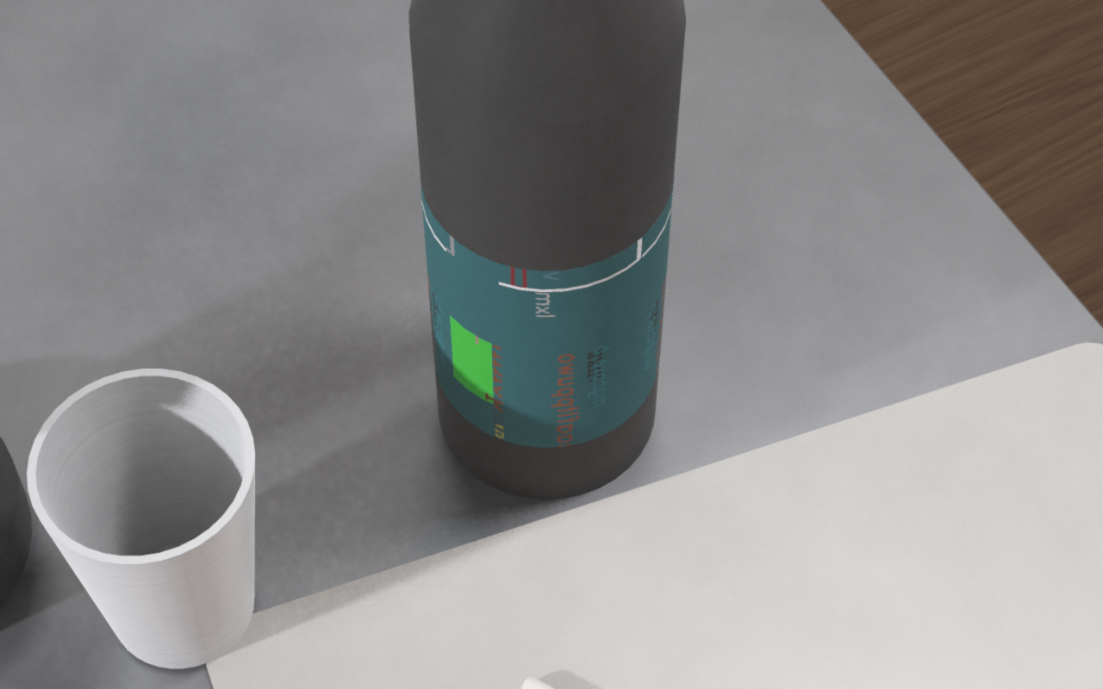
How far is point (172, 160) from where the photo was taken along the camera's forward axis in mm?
969

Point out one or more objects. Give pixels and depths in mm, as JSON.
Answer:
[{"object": "cup", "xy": [149, 498], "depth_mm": 833}]

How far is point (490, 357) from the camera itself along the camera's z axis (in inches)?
31.50

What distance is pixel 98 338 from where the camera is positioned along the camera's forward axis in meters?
0.918

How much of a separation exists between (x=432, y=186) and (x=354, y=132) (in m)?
0.241

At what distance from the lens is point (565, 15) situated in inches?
26.23

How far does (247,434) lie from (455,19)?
0.570 feet

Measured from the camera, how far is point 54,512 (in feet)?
2.539

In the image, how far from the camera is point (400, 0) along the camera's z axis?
3.350 feet

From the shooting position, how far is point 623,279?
0.766 metres

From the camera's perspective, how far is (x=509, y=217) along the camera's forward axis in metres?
0.725

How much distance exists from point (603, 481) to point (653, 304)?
0.102m

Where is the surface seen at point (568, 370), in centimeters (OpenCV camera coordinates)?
(0.6, 0.9, 79.9)

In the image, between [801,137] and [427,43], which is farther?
[801,137]

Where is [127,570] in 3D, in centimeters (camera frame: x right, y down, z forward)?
(-14.2, 7.6, 74.5)

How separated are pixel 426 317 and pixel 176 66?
179 mm

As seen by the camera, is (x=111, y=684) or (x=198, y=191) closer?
(x=111, y=684)

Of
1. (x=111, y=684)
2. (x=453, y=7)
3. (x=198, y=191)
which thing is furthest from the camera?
(x=198, y=191)
